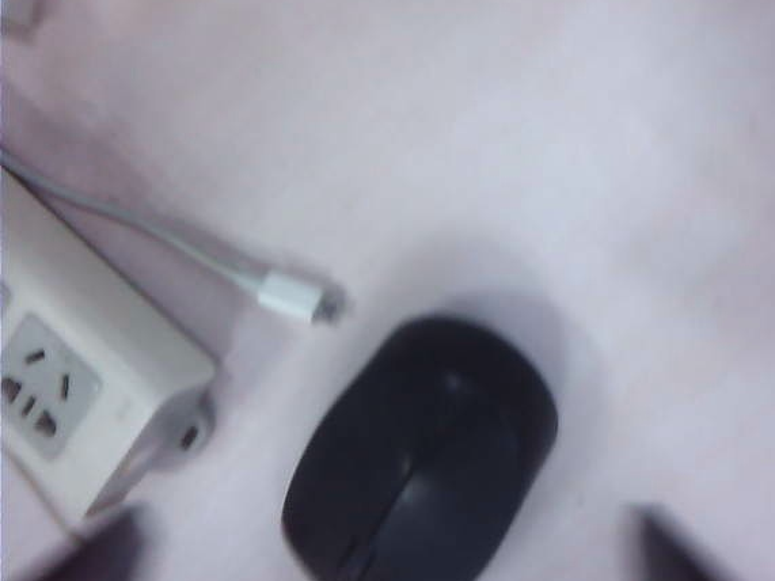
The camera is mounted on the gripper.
<question>If you flipped this picture across its horizontal axis, on which side of the power strip would the black mouse be: left or right?</question>
<answer>right</answer>
<question>Between the power strip and the image centre, which has the larger pixel x-coordinate, the object or the centre?</question>
<answer>the centre</answer>
